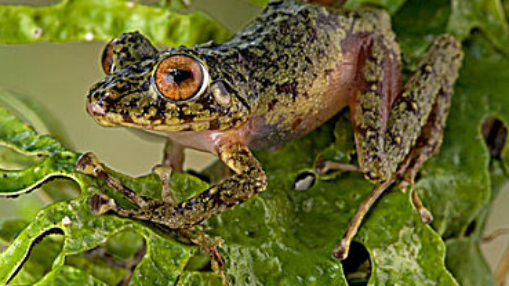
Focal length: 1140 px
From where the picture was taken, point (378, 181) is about 8 cm away.
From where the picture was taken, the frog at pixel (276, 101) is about 8 cm away.
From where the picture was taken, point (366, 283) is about 8 cm away.
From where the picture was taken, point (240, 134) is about 8 cm away.
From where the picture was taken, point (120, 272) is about 8 cm away.
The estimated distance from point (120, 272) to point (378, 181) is 2 cm.
